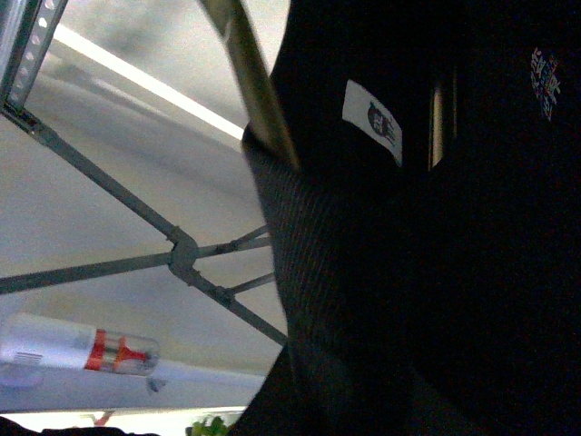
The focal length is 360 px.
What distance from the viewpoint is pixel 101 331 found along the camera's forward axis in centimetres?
82.2

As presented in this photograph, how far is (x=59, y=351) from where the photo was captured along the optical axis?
0.75 meters

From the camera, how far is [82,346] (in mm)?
780

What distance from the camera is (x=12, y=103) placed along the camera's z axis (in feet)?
2.89

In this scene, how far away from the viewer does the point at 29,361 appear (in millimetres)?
730

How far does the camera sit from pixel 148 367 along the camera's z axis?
2.890 feet

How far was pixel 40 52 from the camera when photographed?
2.532 ft

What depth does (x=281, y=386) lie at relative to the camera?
0.07 meters

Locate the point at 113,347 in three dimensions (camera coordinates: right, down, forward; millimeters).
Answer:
(-407, 287, 824)

